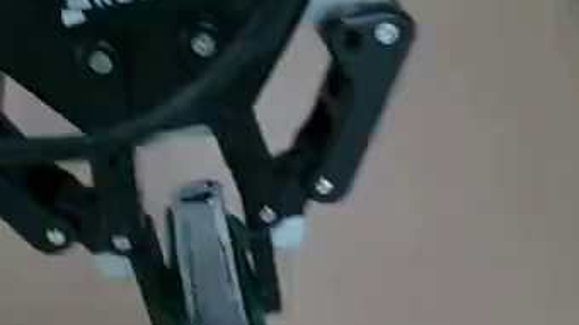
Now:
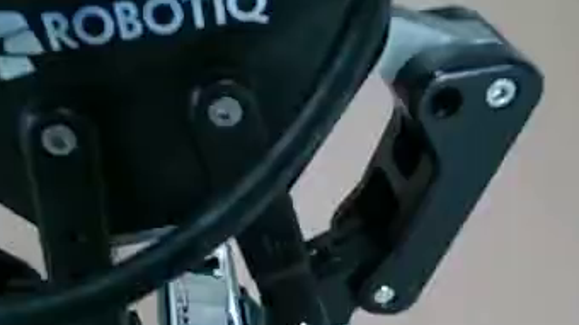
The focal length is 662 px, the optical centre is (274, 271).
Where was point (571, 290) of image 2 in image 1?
[563, 293]
